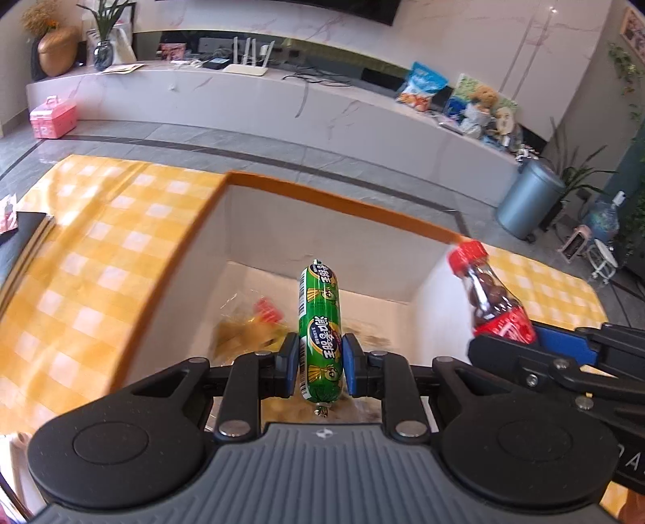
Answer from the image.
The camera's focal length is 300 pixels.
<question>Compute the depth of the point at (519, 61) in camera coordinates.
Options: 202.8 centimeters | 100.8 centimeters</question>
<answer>100.8 centimeters</answer>
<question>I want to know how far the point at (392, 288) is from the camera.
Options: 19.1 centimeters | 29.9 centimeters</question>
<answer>29.9 centimeters</answer>
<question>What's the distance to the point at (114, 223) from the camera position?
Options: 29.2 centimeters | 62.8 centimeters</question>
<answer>29.2 centimeters</answer>
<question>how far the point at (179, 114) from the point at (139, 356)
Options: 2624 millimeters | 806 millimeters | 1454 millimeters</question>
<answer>1454 millimeters</answer>
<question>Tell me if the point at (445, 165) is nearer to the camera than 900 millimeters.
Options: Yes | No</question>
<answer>No</answer>
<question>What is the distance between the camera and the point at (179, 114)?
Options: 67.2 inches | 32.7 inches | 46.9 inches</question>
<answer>46.9 inches</answer>
